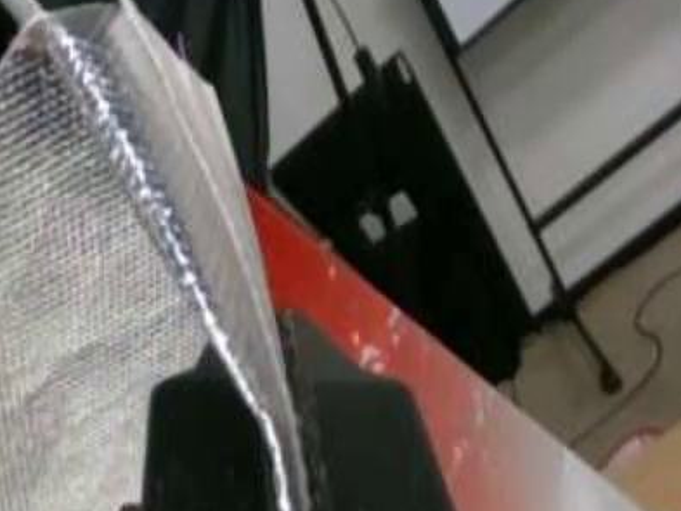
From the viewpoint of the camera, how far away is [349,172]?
2698mm

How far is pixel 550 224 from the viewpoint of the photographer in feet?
9.176

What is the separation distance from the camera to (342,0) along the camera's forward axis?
102.64 inches

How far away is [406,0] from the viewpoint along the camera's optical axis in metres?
2.605

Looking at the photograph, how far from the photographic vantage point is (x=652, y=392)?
7.474ft

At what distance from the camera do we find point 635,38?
2.747m

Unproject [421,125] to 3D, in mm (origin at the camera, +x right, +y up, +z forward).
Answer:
(234, 290, 2662)

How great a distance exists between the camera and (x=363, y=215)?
2737 millimetres

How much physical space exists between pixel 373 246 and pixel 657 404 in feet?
2.978

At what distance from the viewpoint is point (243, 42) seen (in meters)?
1.298

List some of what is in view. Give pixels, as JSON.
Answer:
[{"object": "bag", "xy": [18, 392]}]

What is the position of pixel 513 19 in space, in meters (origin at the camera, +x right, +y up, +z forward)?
(0.508, 0.529, 2.707)
